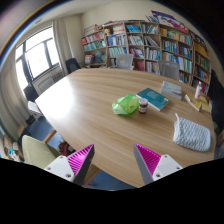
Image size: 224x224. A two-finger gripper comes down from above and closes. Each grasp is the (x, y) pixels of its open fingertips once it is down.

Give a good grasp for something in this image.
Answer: [[137, 104], [149, 105]]

